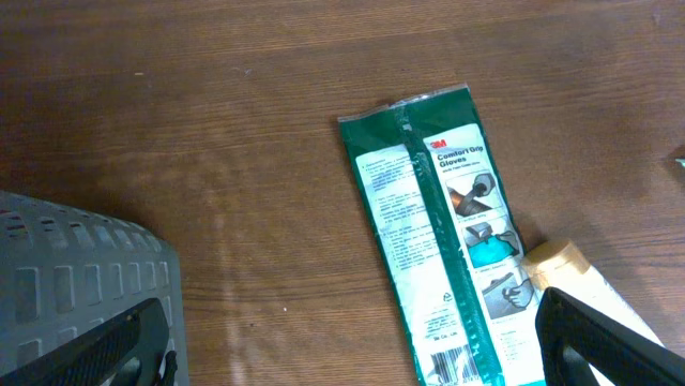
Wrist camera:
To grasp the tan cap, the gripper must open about 5 centimeters.
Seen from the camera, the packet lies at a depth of 34 centimeters.
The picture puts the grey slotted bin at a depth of 22 centimeters.
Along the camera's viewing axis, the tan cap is 29 centimeters out.
